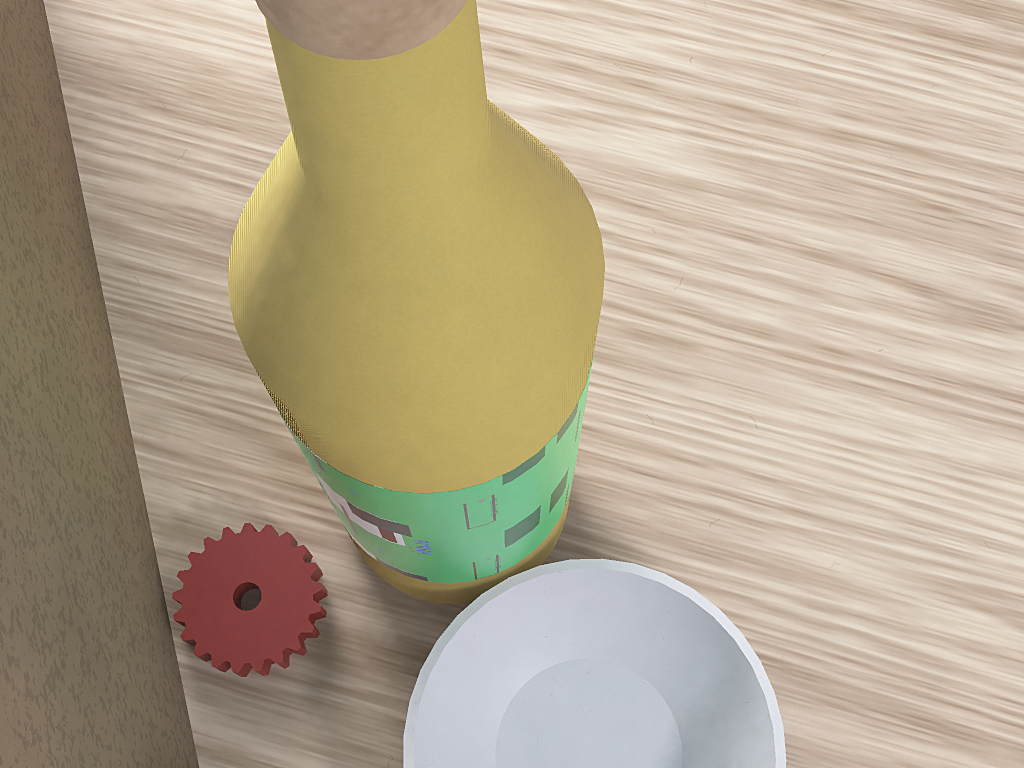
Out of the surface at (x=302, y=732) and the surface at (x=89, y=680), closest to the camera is the surface at (x=89, y=680).
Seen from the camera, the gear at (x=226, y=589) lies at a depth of 42 cm.
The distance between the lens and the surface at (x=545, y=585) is 40 cm.
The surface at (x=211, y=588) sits 42 cm from the camera.
